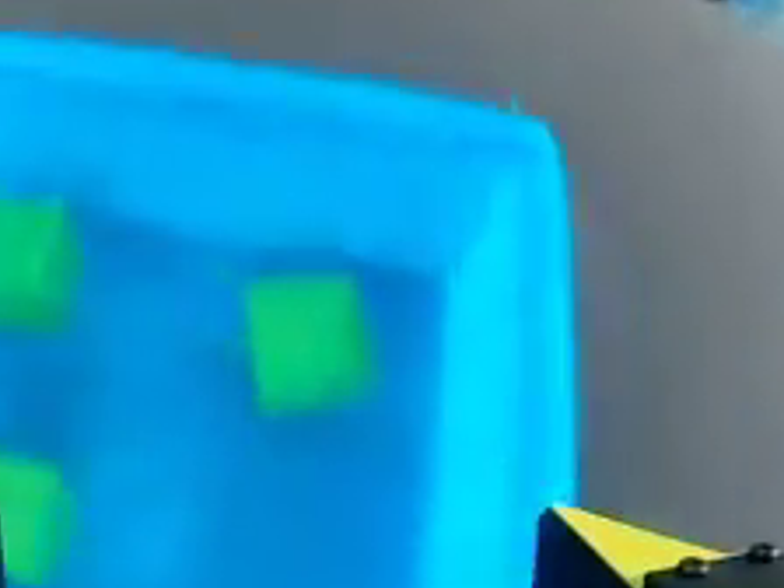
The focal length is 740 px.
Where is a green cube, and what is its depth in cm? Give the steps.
Position in the image: (309, 320)
Edges: (249, 347), (368, 337)
Span in pixels = √((368 - 249)² + (347 - 337)²) = 119 px
Actual span ≈ 3.1 cm
Distance from the camera = focal length × actual span / span in pixels = 740 × 3.1 / 119 = 19.3 cm
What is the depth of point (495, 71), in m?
0.293
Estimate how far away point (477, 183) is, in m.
0.199
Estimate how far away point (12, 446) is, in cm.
19.7
